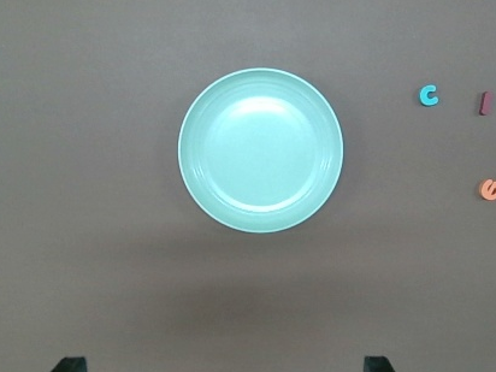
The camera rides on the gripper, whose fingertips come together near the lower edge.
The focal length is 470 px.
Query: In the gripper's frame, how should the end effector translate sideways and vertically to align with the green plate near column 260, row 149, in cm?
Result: right by 1.5 centimetres, then up by 7.6 centimetres
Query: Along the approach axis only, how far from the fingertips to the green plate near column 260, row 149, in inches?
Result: 16.6 inches
